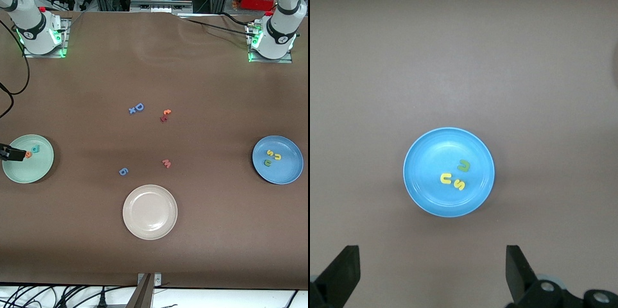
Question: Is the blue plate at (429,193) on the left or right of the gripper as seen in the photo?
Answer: Left

